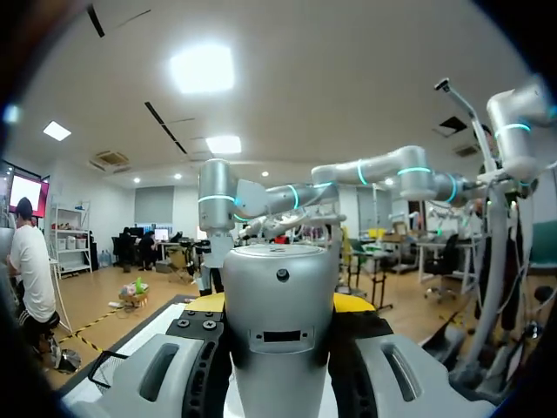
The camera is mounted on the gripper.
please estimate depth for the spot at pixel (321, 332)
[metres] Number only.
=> 0.07
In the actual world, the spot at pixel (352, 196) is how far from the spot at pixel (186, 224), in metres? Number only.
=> 4.60
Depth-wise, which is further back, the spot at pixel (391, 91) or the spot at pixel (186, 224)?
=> spot at pixel (186, 224)
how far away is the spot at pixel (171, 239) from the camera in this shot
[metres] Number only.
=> 4.39
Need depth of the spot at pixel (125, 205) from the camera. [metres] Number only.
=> 4.10
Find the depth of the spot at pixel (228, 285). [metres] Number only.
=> 0.08
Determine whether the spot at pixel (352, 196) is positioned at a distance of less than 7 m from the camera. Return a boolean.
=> True
